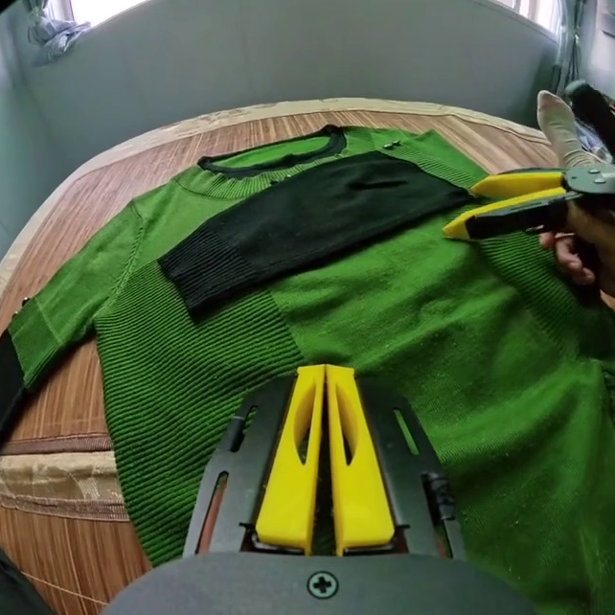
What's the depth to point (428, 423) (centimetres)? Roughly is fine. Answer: 15cm.
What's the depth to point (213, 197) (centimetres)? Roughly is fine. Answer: 34cm.
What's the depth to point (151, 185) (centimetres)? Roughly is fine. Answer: 42cm.
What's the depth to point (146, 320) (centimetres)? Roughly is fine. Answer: 23cm.
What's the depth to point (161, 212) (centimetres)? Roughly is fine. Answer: 34cm.
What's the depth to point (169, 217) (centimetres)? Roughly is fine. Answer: 33cm.
